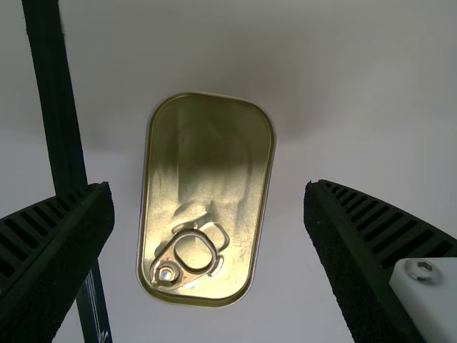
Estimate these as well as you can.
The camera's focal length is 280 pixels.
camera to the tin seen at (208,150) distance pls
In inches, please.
5 inches

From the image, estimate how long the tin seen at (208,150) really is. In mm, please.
101 millimetres

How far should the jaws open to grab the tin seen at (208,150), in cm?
6 centimetres

